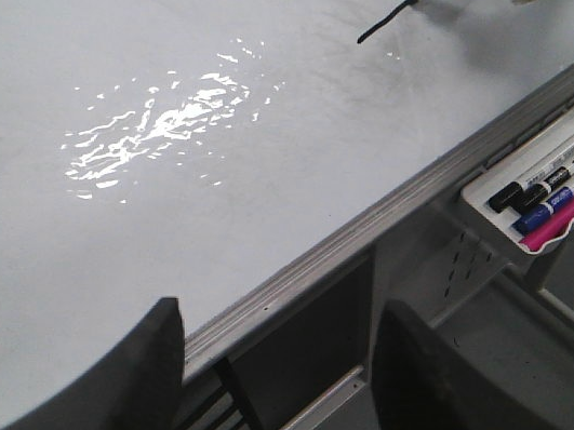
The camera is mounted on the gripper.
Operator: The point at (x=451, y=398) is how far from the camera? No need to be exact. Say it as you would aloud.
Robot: Eight centimetres
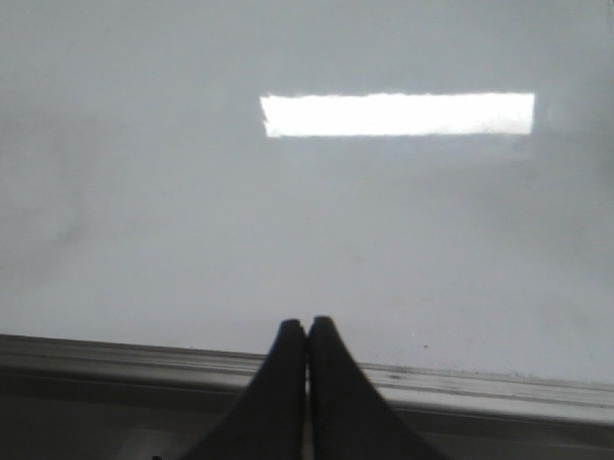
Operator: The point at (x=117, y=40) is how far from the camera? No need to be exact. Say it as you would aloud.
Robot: Thirty-three centimetres
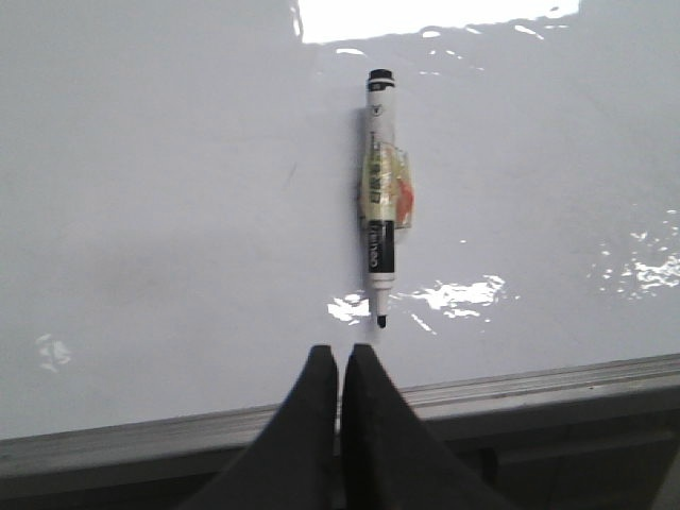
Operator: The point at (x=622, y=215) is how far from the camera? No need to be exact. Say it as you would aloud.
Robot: Thirty-one centimetres
